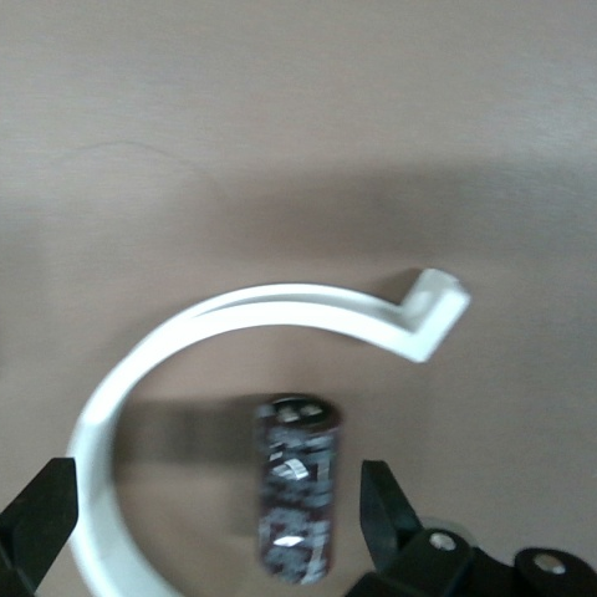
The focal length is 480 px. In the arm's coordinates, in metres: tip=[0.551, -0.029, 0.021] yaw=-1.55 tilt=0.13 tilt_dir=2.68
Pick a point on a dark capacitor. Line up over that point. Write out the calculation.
Dark capacitor: pixel (297, 486)
Spot straight below the gripper: (227, 446)
Error right in the picture ≈ 0.027 m
Error up in the picture ≈ 0.000 m
Picture right, in the arm's axes = (cos(yaw), sin(yaw)) = (cos(-1.55), sin(-1.55)) = (0.021, -1.000)
Picture up, in the arm's axes = (-sin(yaw), cos(yaw)) = (1.000, 0.021)
Move = error right × picture right + error up × picture up = 0.027 × (0.021, -1.000) + 0.000 × (1.000, 0.021) = (0.001, -0.027) m
Target = tip + move = (0.551, -0.029) + (0.001, -0.027) = (0.552, -0.056) m
Length of the move = √(0.001² + (-0.027)²) = 0.027 m
Lined up already (within 0.02 m)? 0.027 ≥ 0.02, so no
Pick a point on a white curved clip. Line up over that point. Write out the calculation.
White curved clip: pixel (258, 311)
Spot straight below the gripper: (227, 446)
Error right in the picture ≈ 0.014 m
Error up in the picture ≈ 0.062 m
Picture right, in the arm's axes = (cos(yaw), sin(yaw)) = (cos(-1.55), sin(-1.55)) = (0.021, -1.000)
Picture up, in the arm's axes = (-sin(yaw), cos(yaw)) = (1.000, 0.021)
Move = error right × picture right + error up × picture up = 0.014 × (0.021, -1.000) + 0.062 × (1.000, 0.021) = (0.062, -0.013) m
Target = tip + move = (0.551, -0.029) + (0.062, -0.013) = (0.613, -0.042) m
Length of the move = √(0.062² + (-0.013)²) = 0.063 m
Lined up already (within 0.02 m)? 0.063 ≥ 0.02, so no
